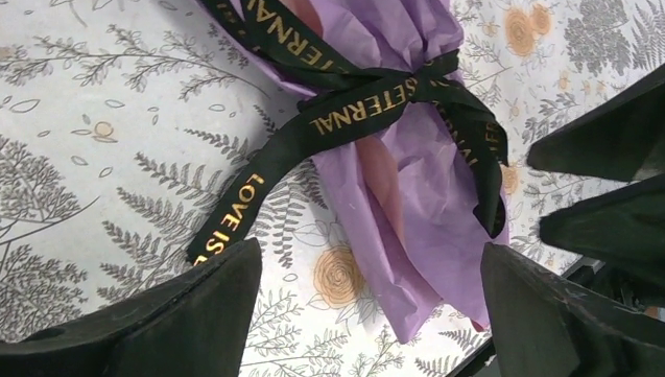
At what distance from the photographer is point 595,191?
0.46 meters

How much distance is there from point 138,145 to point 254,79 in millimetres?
76

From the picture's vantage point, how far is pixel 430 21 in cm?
27.9

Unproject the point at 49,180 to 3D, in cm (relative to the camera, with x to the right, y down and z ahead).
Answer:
(-13.1, -0.4, 22.2)

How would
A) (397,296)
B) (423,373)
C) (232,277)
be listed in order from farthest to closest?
(423,373), (397,296), (232,277)

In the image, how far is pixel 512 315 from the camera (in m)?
0.11

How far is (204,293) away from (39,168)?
162mm

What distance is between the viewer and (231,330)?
0.12m

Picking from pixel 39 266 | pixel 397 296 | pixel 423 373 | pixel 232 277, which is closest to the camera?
pixel 232 277

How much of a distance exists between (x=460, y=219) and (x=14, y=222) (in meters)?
0.25

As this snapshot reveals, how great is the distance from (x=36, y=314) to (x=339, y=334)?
164 millimetres

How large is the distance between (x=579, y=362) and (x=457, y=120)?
20.7 centimetres

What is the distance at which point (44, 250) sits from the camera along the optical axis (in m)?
0.22

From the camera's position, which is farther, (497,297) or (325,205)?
(325,205)

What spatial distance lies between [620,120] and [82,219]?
0.25m

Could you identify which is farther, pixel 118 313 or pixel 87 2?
pixel 87 2

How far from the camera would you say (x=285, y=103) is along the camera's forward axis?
285 millimetres

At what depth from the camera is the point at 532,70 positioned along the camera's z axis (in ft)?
1.37

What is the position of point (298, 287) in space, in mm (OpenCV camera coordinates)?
(-21, 62, 280)

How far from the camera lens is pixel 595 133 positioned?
19.1 cm

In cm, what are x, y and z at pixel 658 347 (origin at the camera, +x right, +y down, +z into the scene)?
(4.4, 2.2, 5.6)

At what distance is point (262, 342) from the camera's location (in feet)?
0.87

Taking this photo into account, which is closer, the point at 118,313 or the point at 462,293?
the point at 118,313
